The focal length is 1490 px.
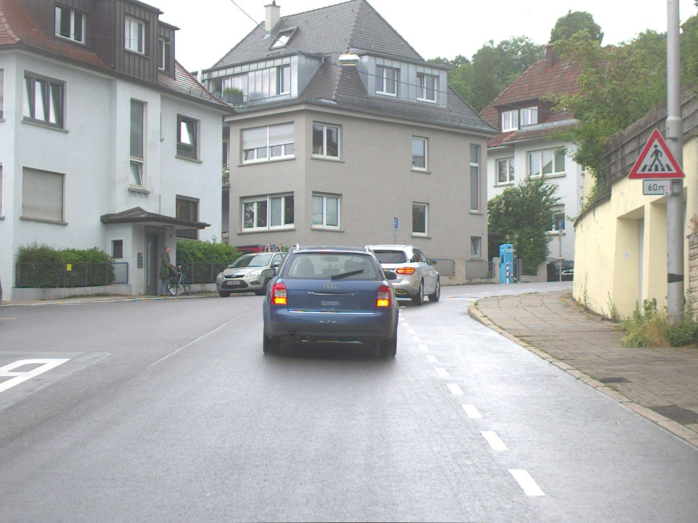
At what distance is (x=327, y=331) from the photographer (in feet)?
59.4

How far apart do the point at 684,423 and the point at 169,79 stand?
139 ft

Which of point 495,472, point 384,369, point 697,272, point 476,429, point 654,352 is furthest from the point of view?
point 697,272

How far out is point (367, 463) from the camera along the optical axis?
10223 millimetres

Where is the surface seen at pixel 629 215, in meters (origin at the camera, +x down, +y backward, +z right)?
(-0.87, -28.46, 5.35)

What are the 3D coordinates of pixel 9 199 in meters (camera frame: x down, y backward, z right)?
(-1.91, -46.39, -10.55)

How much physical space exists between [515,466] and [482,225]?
60954 millimetres

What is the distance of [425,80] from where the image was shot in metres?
68.7

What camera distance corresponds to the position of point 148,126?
52.7 m

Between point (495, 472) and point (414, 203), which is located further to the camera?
point (414, 203)

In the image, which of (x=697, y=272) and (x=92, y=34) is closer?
(x=697, y=272)

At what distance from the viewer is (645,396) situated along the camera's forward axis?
15004mm

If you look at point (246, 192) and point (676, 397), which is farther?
point (246, 192)

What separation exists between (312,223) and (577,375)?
151 ft

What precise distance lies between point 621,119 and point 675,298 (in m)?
7.18

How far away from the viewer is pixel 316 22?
240 feet

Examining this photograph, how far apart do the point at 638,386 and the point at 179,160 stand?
40022 mm

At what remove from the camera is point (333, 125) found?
64.4m

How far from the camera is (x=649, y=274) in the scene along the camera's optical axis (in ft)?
92.3

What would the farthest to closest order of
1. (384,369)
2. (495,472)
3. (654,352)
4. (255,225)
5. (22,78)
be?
(255,225) → (22,78) → (654,352) → (384,369) → (495,472)

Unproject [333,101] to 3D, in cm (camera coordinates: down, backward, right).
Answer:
(-675, -6348, -68)

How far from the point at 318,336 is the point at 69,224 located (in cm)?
3108

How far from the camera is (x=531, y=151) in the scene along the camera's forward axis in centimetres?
7978
